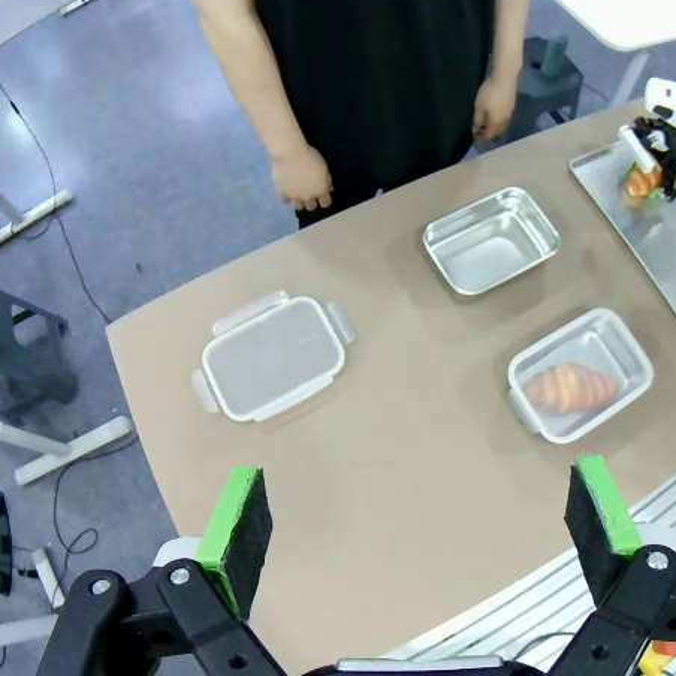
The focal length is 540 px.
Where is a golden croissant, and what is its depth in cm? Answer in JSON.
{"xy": [566, 388], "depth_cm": 71.8}
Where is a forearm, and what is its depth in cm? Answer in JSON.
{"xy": [516, 2], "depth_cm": 73.5}
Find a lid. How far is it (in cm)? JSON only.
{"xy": [277, 350], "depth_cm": 74.4}
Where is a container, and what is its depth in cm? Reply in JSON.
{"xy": [595, 340], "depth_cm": 77.3}
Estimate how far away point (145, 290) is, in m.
1.727
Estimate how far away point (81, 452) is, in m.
1.469
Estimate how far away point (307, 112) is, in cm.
75.7
